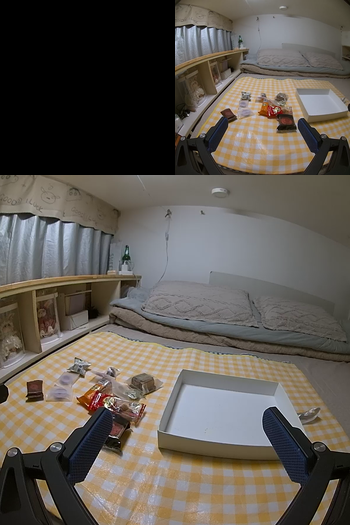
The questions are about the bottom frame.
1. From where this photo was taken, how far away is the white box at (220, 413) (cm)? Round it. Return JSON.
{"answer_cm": 44}
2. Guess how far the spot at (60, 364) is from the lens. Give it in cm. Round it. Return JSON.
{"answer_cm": 54}
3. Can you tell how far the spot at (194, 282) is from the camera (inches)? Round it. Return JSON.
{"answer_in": 53}
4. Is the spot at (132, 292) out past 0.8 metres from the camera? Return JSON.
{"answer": true}
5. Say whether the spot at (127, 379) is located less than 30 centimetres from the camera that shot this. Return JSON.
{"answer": false}
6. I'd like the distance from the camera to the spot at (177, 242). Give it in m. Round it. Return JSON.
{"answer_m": 1.29}
